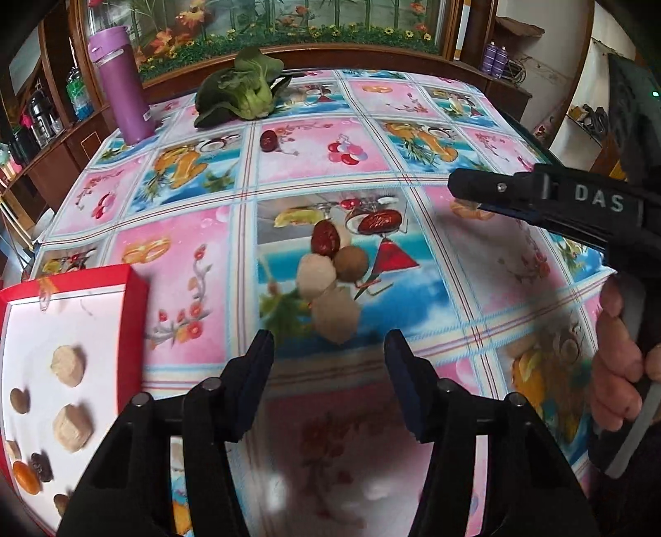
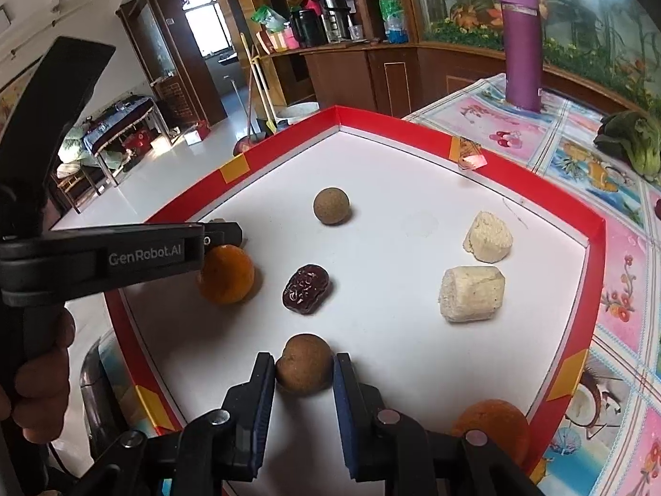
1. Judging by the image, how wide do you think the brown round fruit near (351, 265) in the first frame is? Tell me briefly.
Maybe 0.02 meters.
